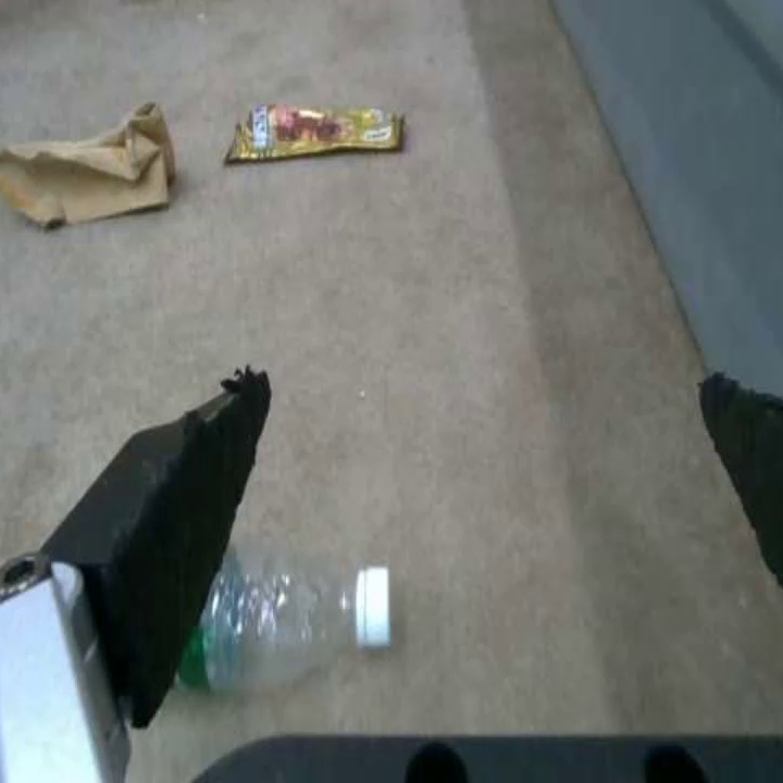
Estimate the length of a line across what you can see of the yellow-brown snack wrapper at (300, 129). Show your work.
Real size ≈ 20.0 cm
Opposite edges: (234, 135), (402, 121)
Apparent size = √((402 − 234)² + (135 − 121)²) = 169 px
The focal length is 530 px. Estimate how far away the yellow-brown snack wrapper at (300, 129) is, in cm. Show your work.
Distance from the camera = focal length × real size / apparent size = 530 × 20.0 / 169 = 62.7 cm
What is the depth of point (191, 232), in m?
0.545
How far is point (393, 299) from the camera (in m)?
0.470
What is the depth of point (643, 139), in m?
0.469
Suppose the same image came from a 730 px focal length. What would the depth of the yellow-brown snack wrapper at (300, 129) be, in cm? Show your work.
Distance from the camera = focal length × real size / apparent size = 730 × 20.0 / 169 = 86.4 cm
